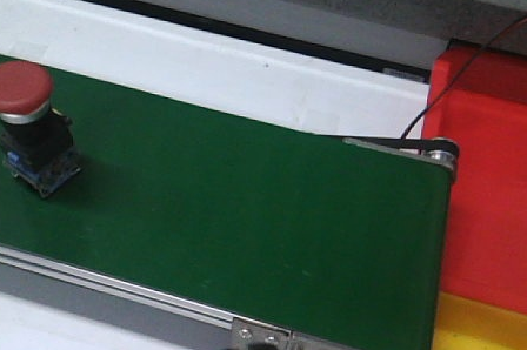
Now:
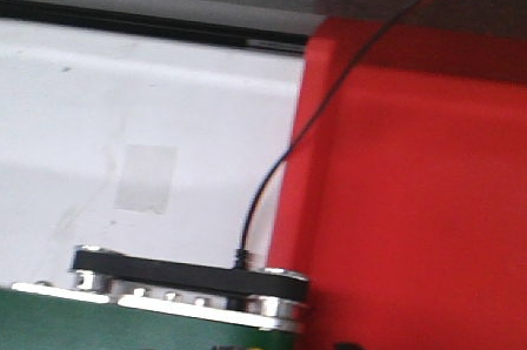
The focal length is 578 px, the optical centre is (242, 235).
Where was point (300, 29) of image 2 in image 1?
[420, 64]
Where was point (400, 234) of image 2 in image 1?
[491, 178]
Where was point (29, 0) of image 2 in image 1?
[246, 27]
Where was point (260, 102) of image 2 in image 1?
[394, 99]
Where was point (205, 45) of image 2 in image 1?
[356, 67]
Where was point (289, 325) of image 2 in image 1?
[449, 166]
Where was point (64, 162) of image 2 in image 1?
[263, 111]
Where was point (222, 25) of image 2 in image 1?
[370, 56]
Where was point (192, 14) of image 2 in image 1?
[354, 45]
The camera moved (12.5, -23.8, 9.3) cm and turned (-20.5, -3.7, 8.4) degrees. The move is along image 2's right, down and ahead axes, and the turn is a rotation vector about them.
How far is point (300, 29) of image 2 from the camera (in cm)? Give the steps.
In image 1: (420, 64)
Lens distortion: small
With the camera's turn undone = (420, 64) rotated by (20.5, 3.7, -8.4) degrees = (454, -244)
Parallax in y = -244 - 29 = -273 px
Pixels from centre = -244 - 235 = -479 px
Depth = (focal length * move down - pixels from centre * move ahead) / parallax = (578 * (-23.8) - (-479) * 9.3) / (-273) = (-13756.4 - (-4454.7)) / (-273) = -9301.7 / (-273) = 34.1 cm
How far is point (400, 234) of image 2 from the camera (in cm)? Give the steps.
In image 1: (491, 178)
Lens distortion: small
With the camera's turn undone = (491, 178) rotated by (20.5, 3.7, -8.4) degrees = (542, -101)
Parallax in y = -101 - 234 = -335 px
Pixels from centre = -101 - 235 = -336 px
Depth = (focal length * move down - pixels from centre * move ahead) / parallax = (578 * (-23.8) - (-336) * 9.3) / (-335) = (-13756.4 - (-3124.8)) / (-335) = -10631.6 / (-335) = 31.7 cm
